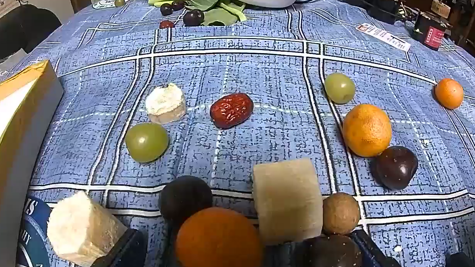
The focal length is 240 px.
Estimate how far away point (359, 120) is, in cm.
12.7
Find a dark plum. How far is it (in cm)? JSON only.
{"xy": [332, 263], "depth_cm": 8.3}
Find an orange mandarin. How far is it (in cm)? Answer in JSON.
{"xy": [219, 248], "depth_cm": 8.1}
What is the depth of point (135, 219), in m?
0.116
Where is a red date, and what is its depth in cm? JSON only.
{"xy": [231, 109], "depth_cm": 14.7}
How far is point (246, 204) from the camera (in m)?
0.124
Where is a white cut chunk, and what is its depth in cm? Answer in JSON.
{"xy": [80, 234], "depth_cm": 7.8}
